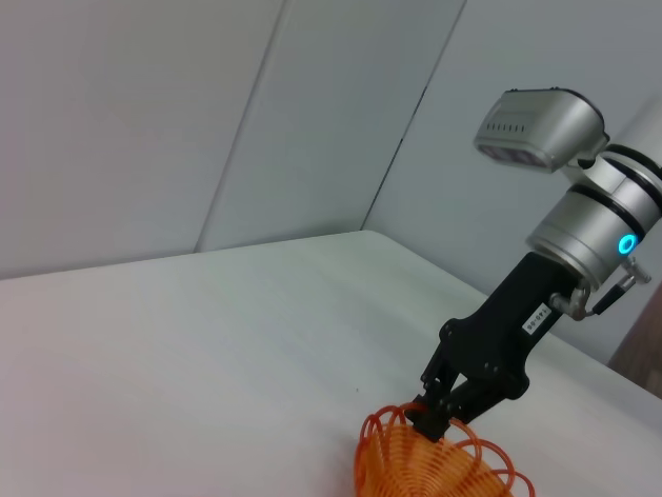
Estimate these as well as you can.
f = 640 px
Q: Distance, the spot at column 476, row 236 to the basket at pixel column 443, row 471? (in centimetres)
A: Straight line: 51.6 centimetres.
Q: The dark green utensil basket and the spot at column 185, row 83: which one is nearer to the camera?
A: I don't see a dark green utensil basket.
